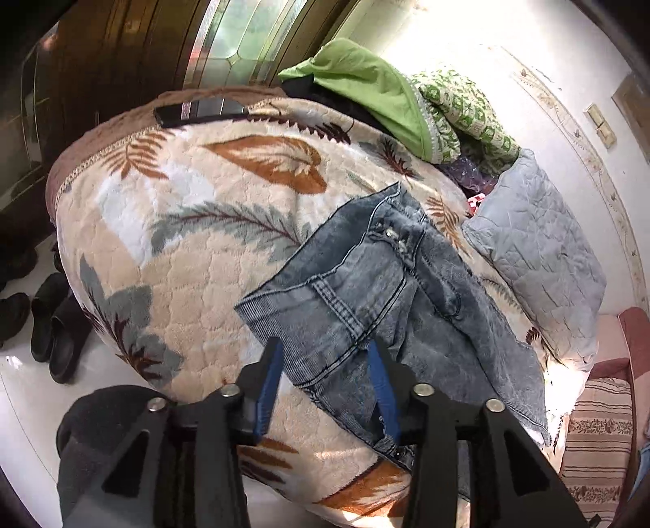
From the point at (144, 146), how far is the point at (284, 206), in cm?
About 19.2cm, straight-line.
Determine the distance from the point at (261, 278) to the point at (118, 210). Use cm.
That's roughly 15.7cm.
i need the depth for the point at (429, 136)
Use cm.
About 45.7cm from the camera.
What depth does the camera see the point at (118, 210) at, in cm?
16.7cm.
Determine whether the point at (261, 278) is located at a distance greater than 50cm from the camera.
No.
If I'm looking through this camera, how far away is the point at (310, 236), in cm?
Looks like 25.1cm.
